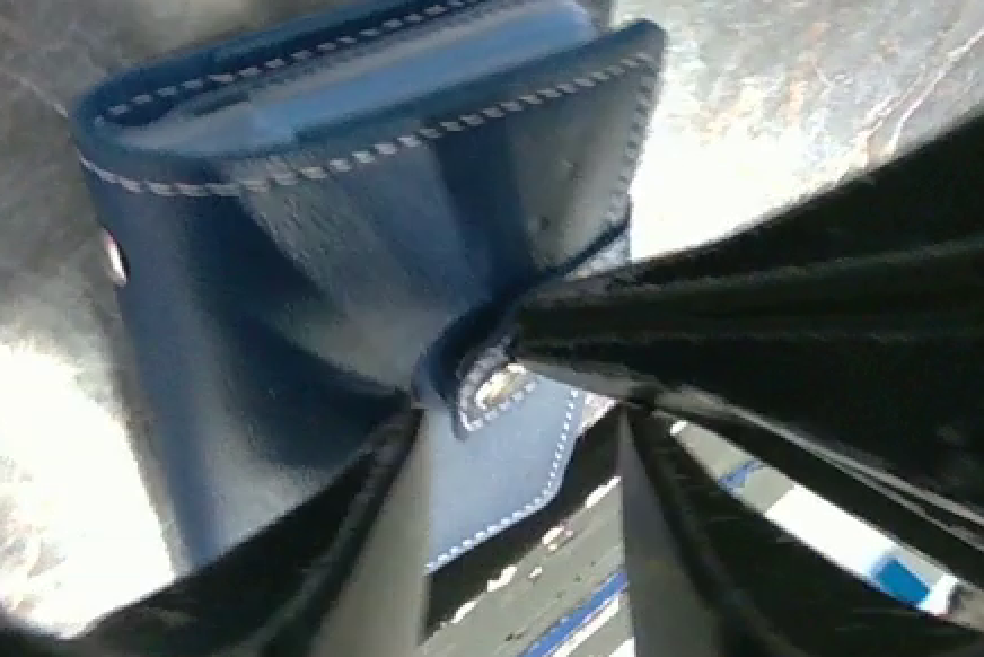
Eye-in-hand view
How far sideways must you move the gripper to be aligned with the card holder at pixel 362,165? 1.7 centimetres to the left
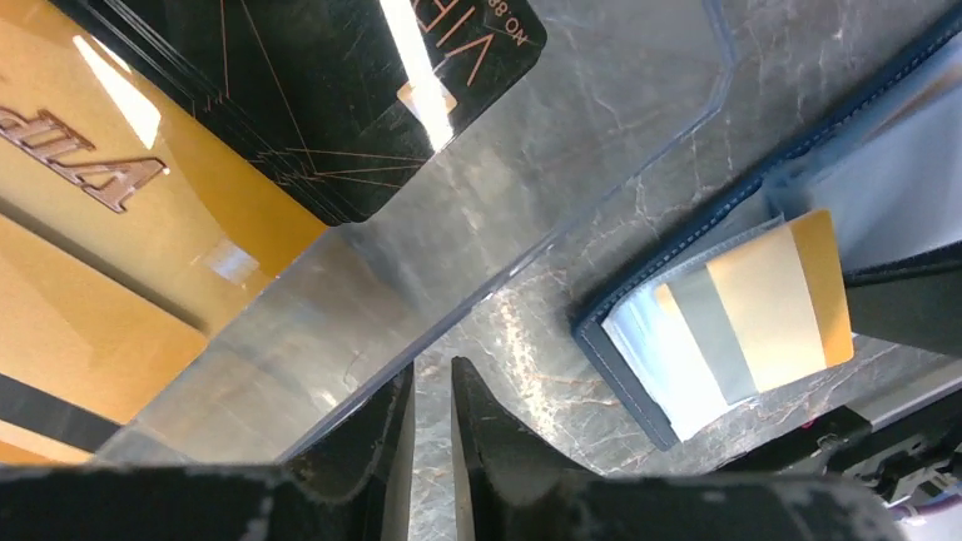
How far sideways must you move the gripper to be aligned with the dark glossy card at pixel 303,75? 2.4 centimetres to the left
